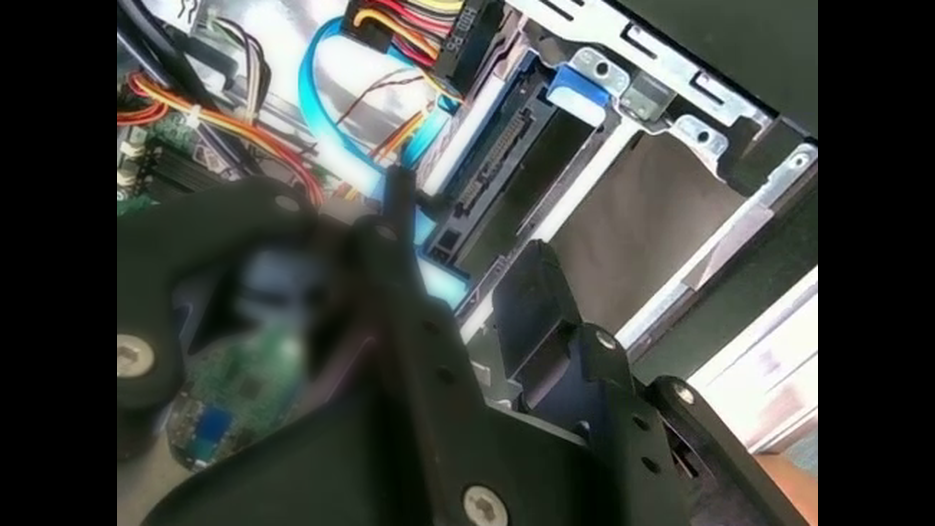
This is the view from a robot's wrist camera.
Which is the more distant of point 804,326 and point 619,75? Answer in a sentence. Point 804,326 lies farther out.
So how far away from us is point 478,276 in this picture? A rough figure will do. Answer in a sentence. I'd estimate 197 mm.
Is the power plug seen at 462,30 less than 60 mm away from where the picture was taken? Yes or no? No.
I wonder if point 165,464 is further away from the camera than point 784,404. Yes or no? No.
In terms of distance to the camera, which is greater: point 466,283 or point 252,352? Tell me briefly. Point 252,352, by depth.
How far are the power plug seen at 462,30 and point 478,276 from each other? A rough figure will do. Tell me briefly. 86 mm
